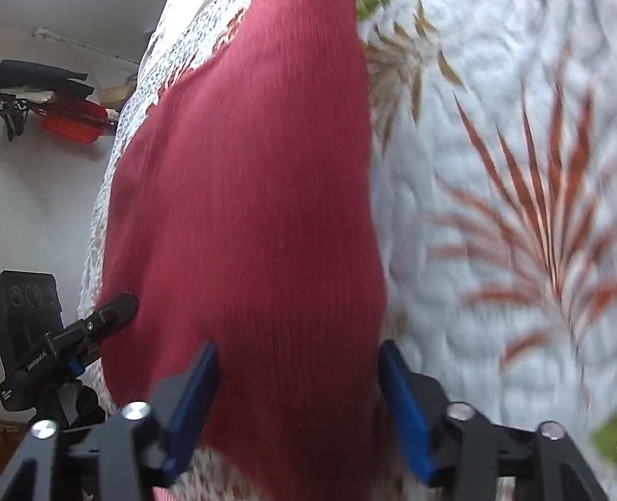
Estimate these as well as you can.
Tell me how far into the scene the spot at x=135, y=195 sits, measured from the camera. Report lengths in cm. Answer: 22.5 centimetres
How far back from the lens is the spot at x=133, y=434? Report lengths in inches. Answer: 2.5 inches
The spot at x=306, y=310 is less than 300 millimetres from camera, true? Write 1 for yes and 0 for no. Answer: 1
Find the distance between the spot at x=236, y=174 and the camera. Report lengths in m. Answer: 0.123 metres
